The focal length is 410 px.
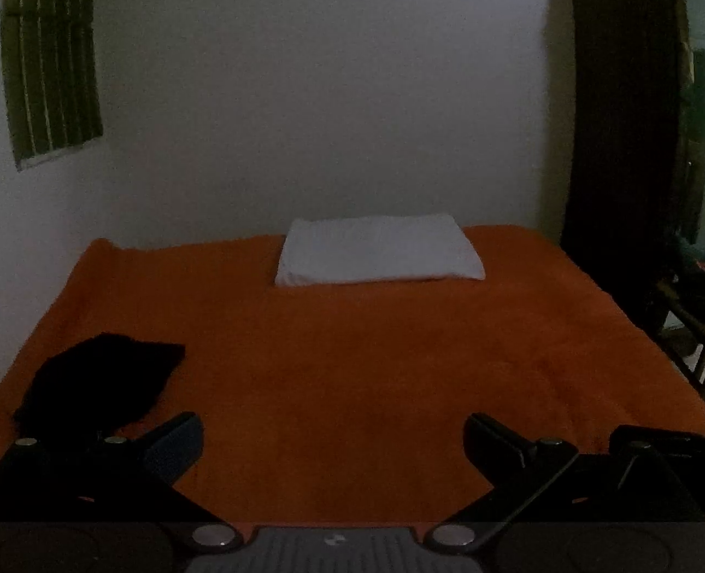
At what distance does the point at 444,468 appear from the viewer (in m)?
0.609

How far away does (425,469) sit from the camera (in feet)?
1.998

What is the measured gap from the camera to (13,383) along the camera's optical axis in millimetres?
743

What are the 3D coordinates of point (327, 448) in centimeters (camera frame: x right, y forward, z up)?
(-4.0, 64.8, -26.6)

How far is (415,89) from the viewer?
1477 millimetres

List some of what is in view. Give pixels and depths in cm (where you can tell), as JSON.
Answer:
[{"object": "orange bedspread", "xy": [349, 378], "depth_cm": 79.4}, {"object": "white pillow", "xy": [376, 251], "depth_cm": 122.9}, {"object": "barred window", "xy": [52, 50]}, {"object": "crumpled black garment", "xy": [103, 378]}]

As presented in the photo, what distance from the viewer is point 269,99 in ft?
4.674

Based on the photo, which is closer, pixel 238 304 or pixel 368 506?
pixel 368 506

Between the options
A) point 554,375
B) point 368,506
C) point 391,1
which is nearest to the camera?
point 368,506

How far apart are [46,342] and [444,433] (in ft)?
3.368

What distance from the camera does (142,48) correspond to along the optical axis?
4.141 feet

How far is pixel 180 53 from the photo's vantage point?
4.270ft

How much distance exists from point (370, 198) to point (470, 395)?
1.042m

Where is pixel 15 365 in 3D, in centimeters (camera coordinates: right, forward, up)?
(-87.6, 79.8, -18.0)

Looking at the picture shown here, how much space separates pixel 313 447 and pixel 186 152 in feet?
4.146

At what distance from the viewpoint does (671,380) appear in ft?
2.421

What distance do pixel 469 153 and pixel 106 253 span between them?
4.764 ft

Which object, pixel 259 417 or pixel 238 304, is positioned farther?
pixel 238 304
